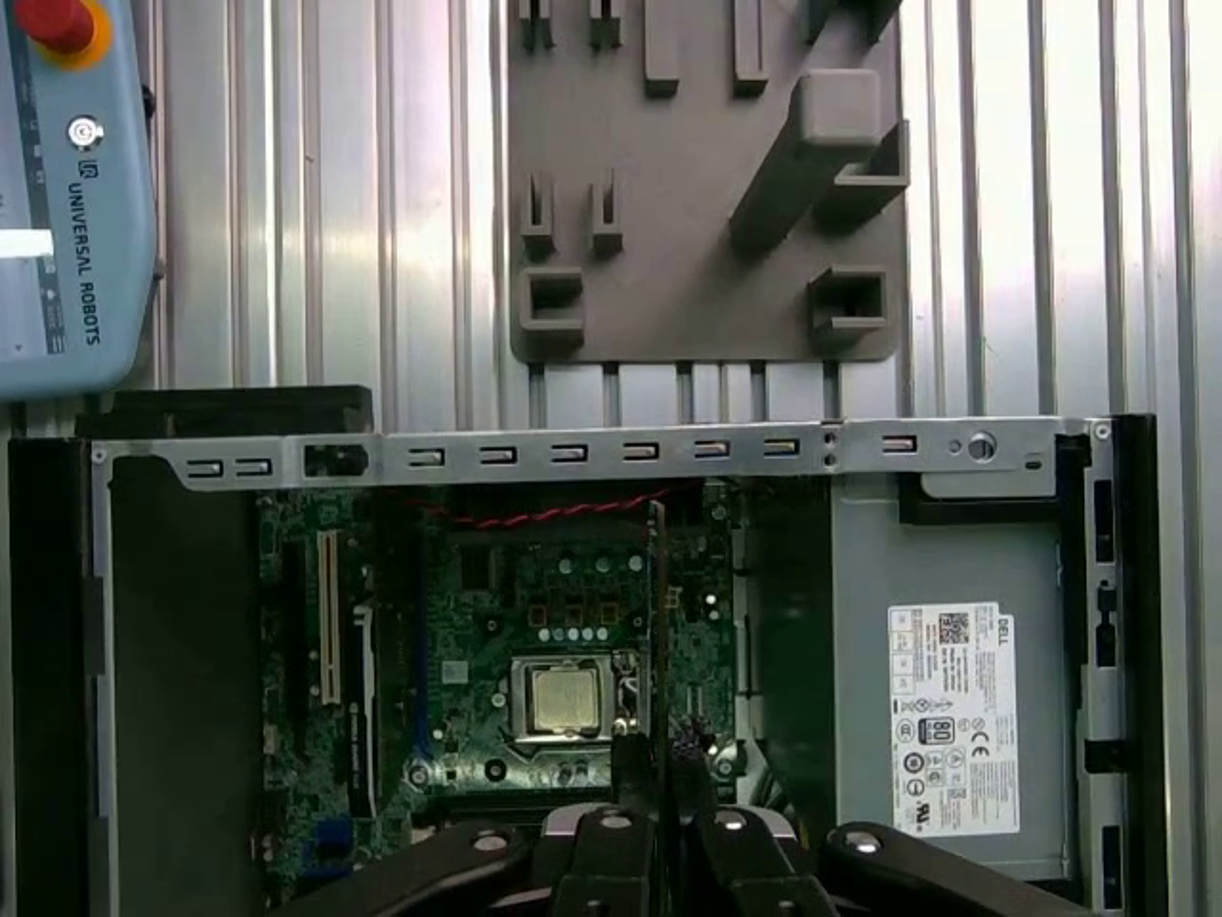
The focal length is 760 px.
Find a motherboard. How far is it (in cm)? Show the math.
Position in the image: (461, 654)
Endpoints: (263, 698), (736, 689)
Span in the image = √((736 - 263)² + (698 - 689)²) = 473 px
Real span ≈ 24.3 cm
Distance = focal length × real span / span in the image = 760 × 24.3 / 473 = 39.0 cm
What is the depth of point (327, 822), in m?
0.38
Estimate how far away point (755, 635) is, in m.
0.39
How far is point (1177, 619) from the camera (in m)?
0.41
